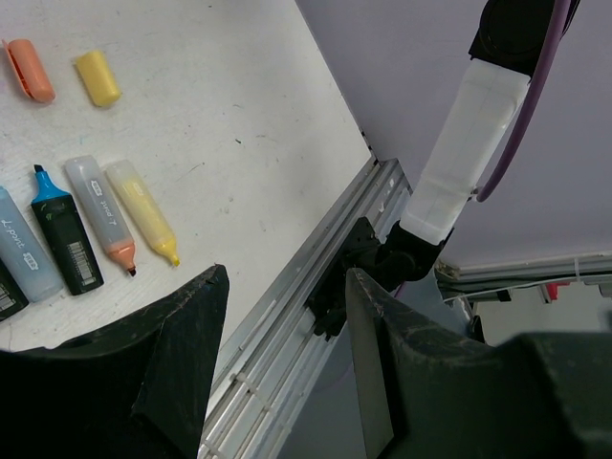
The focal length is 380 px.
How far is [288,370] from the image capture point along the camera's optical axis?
43.7 cm

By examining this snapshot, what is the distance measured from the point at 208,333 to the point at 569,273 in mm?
750

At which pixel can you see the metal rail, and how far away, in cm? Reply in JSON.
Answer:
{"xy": [287, 316], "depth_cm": 45.0}

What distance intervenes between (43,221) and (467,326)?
873 millimetres

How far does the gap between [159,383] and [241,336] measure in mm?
327

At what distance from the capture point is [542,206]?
0.650 m

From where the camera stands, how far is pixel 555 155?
595mm

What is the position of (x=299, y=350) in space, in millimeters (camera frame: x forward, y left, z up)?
(457, -1, -143)

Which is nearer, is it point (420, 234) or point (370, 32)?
point (420, 234)

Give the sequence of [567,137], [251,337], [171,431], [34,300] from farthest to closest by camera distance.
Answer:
[567,137] → [251,337] → [34,300] → [171,431]

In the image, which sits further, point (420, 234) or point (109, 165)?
point (420, 234)

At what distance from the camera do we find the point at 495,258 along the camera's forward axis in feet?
2.478

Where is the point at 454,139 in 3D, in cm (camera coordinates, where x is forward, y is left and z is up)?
(37.6, -15.7, 9.5)

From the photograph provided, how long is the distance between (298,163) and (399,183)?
0.298 m

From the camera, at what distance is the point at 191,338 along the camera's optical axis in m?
0.101

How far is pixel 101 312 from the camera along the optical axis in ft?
0.971

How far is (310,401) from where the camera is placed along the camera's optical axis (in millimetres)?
456

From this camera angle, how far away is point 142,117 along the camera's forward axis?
35.2 cm
